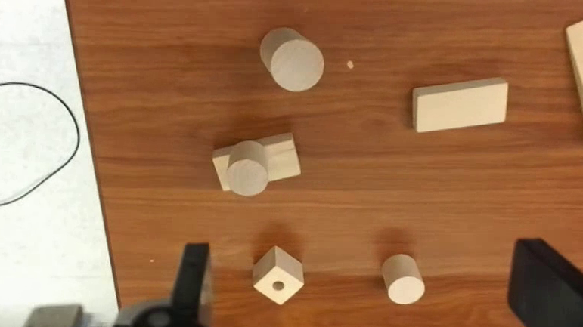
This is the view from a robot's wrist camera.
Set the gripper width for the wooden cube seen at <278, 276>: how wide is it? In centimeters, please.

Around 4.0 cm.

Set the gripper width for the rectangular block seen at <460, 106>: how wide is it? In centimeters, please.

Around 3.2 cm.

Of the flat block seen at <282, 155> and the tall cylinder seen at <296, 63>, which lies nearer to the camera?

The tall cylinder.

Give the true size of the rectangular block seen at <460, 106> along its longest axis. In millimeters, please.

Around 63 mm.

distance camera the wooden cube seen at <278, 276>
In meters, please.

Around 0.446 m.

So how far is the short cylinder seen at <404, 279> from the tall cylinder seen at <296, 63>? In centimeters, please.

Around 20.5 cm.

